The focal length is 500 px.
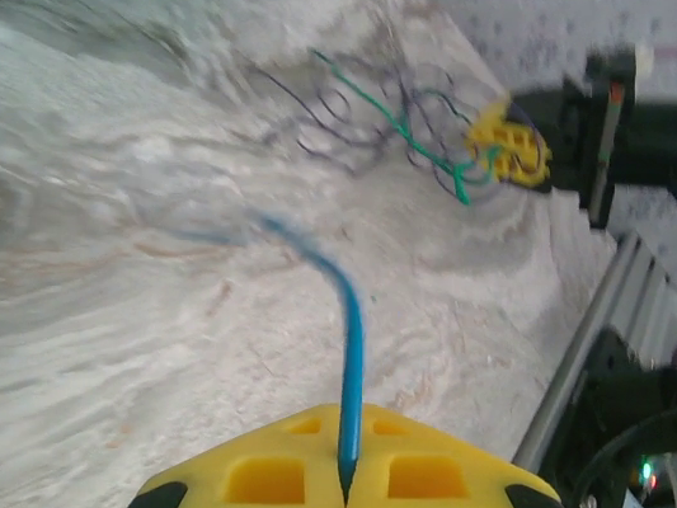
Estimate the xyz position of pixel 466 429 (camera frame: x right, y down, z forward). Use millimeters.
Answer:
(82, 113, 321)

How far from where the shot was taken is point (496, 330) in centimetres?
38.1

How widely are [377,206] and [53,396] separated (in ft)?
0.78

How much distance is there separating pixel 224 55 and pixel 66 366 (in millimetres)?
228

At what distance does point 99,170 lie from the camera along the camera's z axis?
25.2 centimetres

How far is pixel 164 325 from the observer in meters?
0.24

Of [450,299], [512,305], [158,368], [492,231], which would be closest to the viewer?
[158,368]

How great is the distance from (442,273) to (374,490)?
0.32 metres

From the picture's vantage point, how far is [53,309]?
0.21 metres

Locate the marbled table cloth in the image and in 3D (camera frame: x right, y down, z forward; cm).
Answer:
(78,321), at (-11.4, 3.0, 21.7)

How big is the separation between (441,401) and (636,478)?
0.21m

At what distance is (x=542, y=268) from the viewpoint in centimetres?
46.1

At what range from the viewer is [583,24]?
22.45 inches

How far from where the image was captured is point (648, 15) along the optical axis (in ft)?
1.74

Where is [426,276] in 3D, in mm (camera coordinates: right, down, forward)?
(63, 16, 362)

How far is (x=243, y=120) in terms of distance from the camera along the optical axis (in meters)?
0.32

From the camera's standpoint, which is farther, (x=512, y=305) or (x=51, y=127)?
(x=512, y=305)

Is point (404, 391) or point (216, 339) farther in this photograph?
point (404, 391)
